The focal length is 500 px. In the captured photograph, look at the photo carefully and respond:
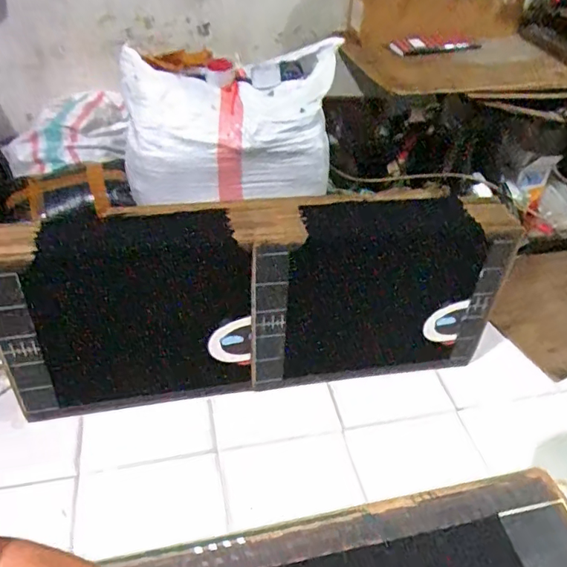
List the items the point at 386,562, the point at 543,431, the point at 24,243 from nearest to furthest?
1. the point at 386,562
2. the point at 24,243
3. the point at 543,431

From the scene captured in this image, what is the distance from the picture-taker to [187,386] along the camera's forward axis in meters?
1.649

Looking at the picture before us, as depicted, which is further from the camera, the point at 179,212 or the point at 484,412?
the point at 484,412

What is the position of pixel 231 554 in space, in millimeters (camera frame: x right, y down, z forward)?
(-62, 323, 600)

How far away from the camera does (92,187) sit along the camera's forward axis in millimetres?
1628

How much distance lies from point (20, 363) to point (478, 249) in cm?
137.8

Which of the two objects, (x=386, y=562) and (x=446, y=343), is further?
(x=446, y=343)

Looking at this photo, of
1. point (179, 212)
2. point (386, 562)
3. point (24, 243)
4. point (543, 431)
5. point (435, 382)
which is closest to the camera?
point (386, 562)

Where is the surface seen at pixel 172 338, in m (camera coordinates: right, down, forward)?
(-0.343, 0.170, 1.554)

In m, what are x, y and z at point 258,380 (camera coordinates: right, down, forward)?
(-0.085, 0.326, 1.696)

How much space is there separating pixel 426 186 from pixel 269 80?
33.33 inches

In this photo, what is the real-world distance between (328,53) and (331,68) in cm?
4.6

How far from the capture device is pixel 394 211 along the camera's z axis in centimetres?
139.6

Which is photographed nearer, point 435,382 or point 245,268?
point 245,268

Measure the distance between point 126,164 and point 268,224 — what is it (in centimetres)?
53.2

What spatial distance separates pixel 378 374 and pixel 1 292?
122.1cm

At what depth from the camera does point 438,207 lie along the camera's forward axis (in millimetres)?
1471

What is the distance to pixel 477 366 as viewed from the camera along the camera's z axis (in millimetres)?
1833

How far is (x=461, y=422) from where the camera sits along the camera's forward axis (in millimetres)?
1663

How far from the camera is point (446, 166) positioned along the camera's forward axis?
201.1 centimetres

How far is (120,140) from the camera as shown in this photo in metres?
1.654

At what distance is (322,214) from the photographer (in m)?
1.361

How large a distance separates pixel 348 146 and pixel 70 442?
1.549 m
